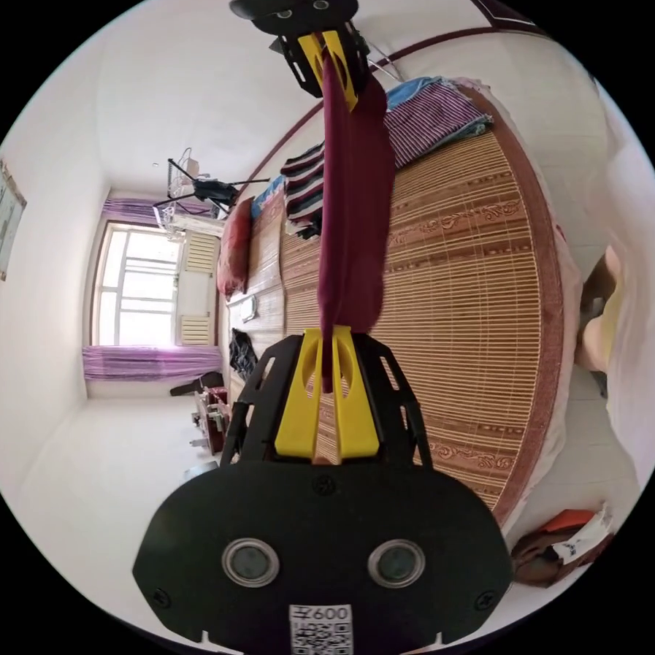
Looking through the camera, the spot at pixel <160, 358> is about 3.5 metres away.
The picture puts the spot at pixel <190, 371> at a depth of 3.9 metres.
From the lens, the spot at pixel <161, 257> is about 3.7 metres away.
The range from the camera to the spot at pixel <166, 391> is 3.6 metres.
The spot at pixel <160, 358> and the spot at pixel <161, 257> sit about 2.3 metres from each other.
The spot at pixel <162, 364> appears at a camera distance of 3.5 metres.
